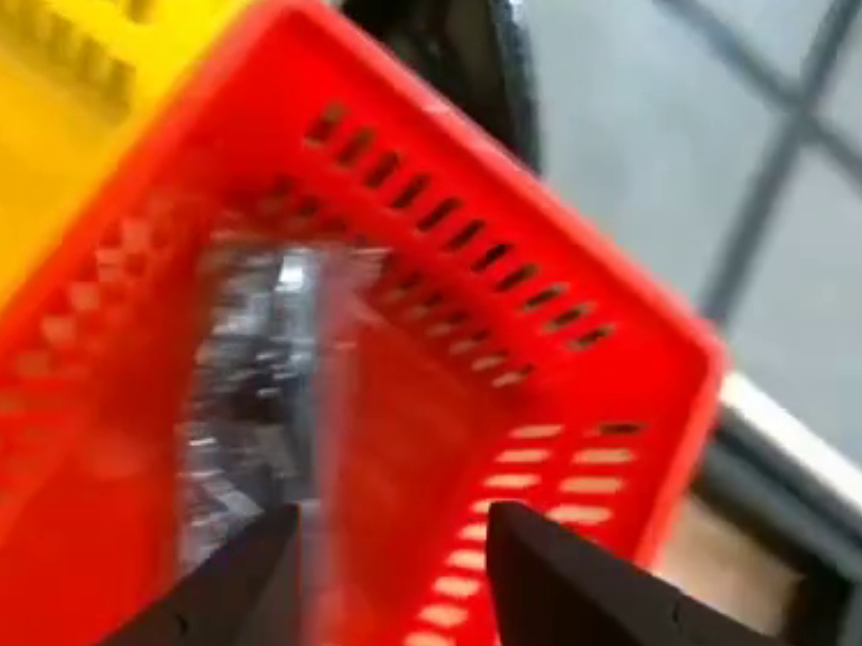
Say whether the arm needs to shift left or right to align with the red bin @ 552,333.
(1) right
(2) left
(1) right
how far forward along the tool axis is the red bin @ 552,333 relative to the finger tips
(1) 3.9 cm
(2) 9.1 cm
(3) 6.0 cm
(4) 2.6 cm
(3) 6.0 cm
